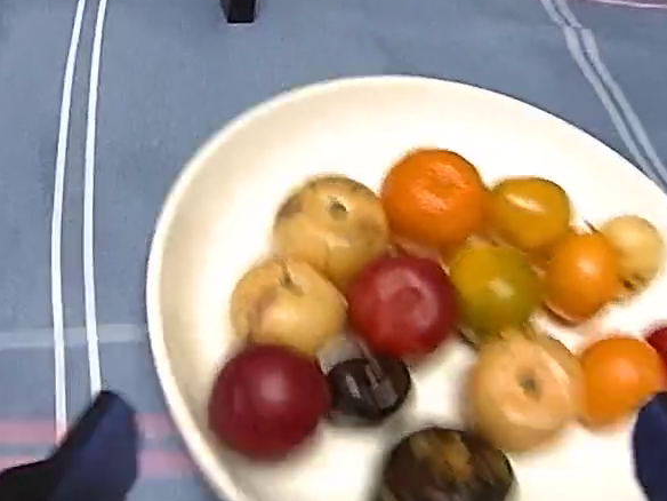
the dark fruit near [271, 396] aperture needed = 3 cm
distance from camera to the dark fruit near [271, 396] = 20 cm
